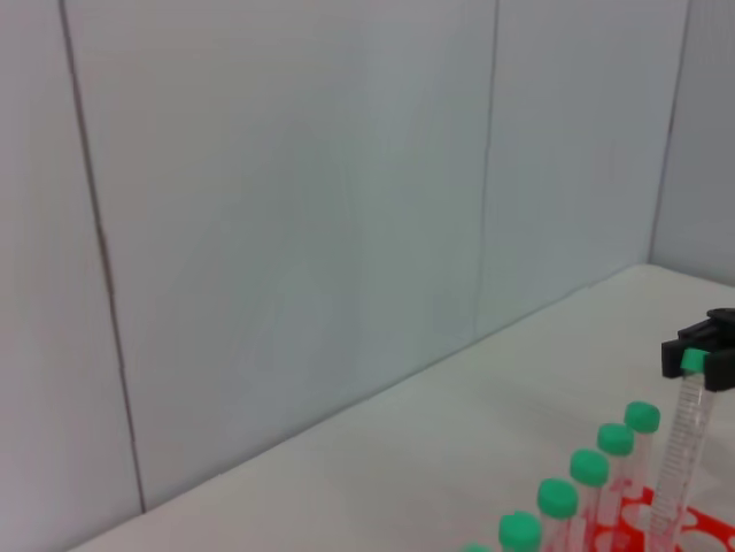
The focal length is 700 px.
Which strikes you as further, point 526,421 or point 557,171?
point 557,171

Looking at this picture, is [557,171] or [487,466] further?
[557,171]

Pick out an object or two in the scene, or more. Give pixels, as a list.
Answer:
- tube (686,443)

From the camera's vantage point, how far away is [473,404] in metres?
0.668

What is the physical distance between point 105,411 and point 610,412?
0.447 metres

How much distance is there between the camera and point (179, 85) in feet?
1.454

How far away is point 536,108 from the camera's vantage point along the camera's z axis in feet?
2.289

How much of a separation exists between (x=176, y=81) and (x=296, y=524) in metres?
0.324

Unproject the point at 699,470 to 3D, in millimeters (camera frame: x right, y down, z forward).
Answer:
(280, 158, 583)

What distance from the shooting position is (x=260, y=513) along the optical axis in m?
0.531

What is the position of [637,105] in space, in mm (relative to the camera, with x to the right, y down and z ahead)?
(326, -204, 828)

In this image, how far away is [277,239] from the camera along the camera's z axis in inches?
21.05

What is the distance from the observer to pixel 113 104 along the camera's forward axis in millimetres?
420

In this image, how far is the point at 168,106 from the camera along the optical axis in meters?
0.443

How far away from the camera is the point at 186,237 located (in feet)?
1.580

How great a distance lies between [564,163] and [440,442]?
1.127 feet

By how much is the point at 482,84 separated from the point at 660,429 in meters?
0.350

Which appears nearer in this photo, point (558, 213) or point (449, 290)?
point (449, 290)
